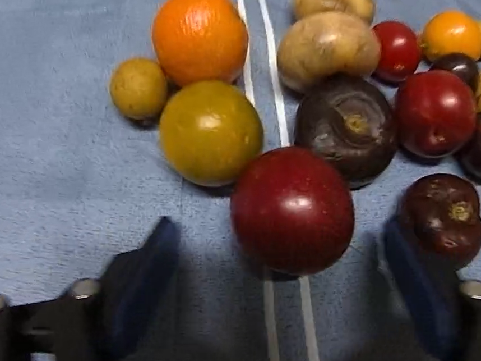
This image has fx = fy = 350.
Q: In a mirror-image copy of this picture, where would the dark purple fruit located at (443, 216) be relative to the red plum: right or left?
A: left
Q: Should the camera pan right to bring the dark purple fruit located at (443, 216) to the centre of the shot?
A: yes
